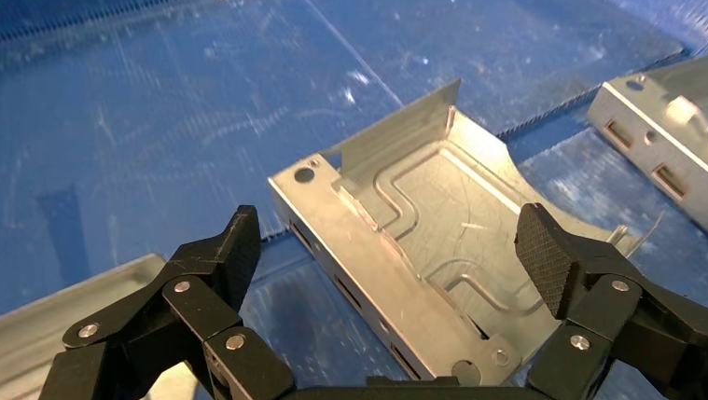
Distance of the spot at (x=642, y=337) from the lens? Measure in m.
0.098 m

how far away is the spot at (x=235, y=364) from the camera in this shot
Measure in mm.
80 mm

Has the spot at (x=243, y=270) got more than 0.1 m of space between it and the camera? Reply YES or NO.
YES

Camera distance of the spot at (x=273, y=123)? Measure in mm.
218 mm

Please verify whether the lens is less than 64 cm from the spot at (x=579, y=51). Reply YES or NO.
YES

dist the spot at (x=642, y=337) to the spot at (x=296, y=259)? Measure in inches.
4.8 in

